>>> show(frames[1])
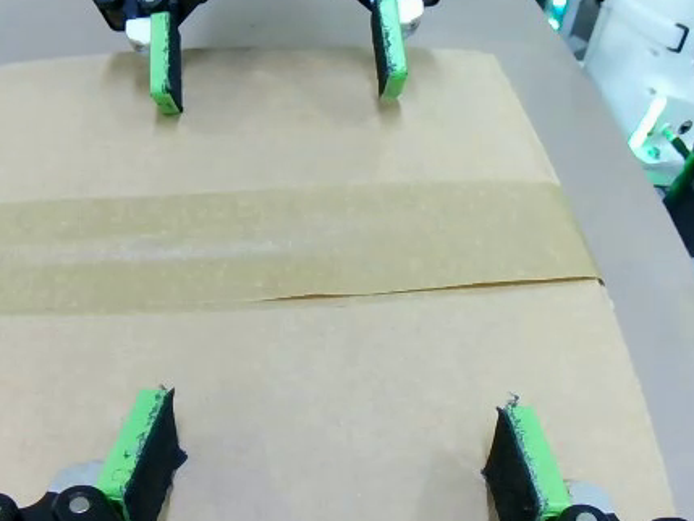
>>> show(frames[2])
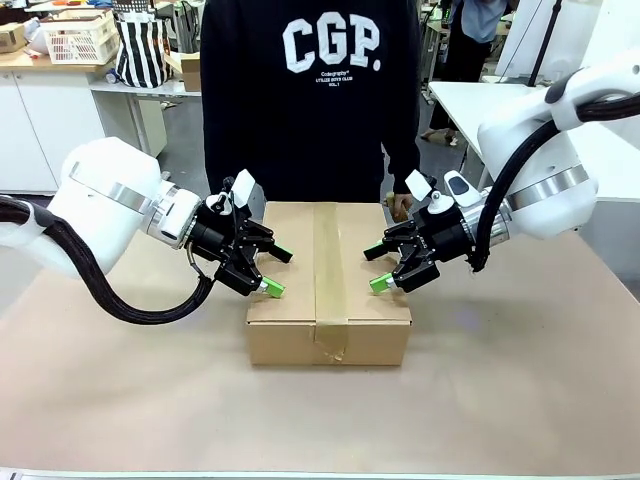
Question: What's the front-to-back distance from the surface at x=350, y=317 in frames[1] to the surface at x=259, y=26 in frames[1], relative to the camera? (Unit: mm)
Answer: 282 mm

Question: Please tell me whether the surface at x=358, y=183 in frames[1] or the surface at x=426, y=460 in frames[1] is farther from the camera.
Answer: the surface at x=358, y=183 in frames[1]

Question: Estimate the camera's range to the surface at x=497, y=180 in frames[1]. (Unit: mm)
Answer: 202 mm

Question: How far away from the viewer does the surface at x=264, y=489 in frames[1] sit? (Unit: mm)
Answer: 133 mm

